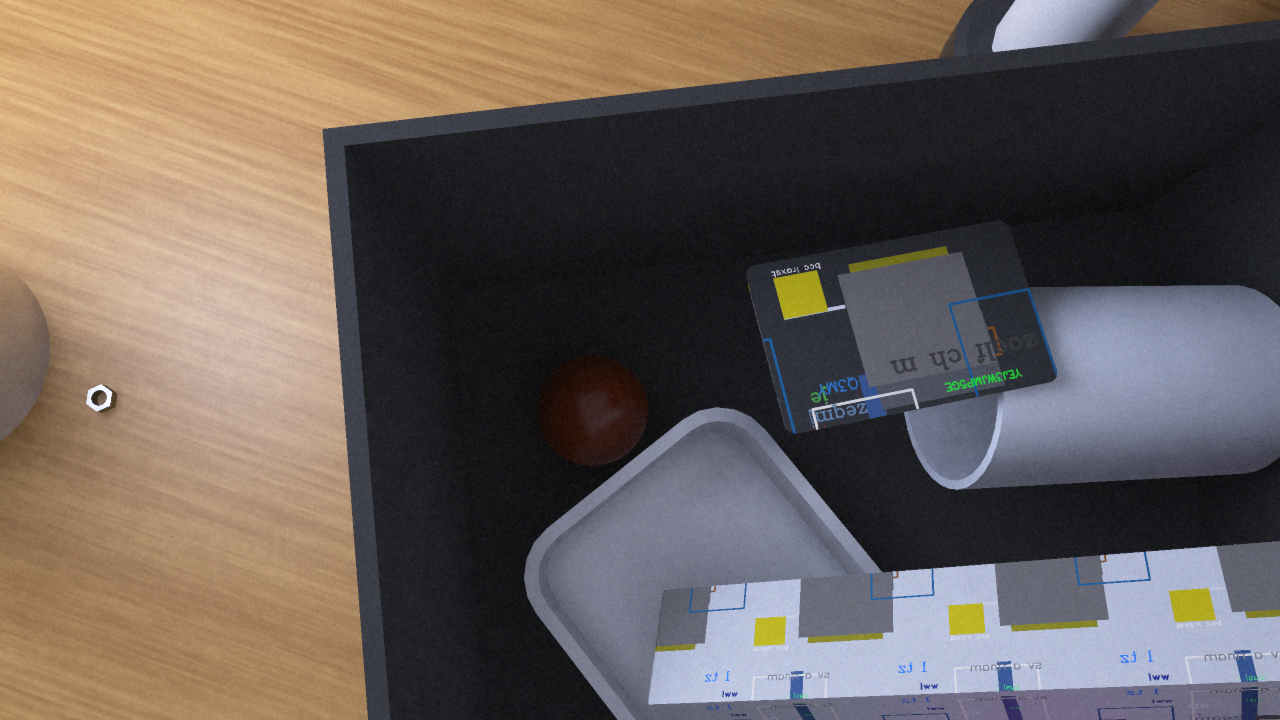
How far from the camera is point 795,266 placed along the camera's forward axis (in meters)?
0.335

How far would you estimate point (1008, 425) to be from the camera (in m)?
0.332

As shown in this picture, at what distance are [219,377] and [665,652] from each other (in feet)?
0.772

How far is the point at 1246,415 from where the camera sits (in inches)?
13.84

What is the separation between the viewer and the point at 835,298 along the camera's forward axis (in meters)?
0.333

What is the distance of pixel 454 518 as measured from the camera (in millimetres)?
388

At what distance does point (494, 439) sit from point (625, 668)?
0.341ft

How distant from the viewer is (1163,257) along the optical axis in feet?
1.447

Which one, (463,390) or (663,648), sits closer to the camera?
(663,648)

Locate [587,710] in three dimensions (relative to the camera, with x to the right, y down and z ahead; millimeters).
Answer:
(-20, 136, 422)

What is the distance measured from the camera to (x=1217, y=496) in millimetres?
422

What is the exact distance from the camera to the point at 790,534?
1.411 ft

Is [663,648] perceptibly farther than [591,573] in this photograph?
No

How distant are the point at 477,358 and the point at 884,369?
18.3cm

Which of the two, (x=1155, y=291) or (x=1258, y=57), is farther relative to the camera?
(x=1155, y=291)

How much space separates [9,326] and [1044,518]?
41.3 cm

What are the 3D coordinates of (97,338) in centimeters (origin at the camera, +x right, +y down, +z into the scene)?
(-22.4, -0.9, 44.9)
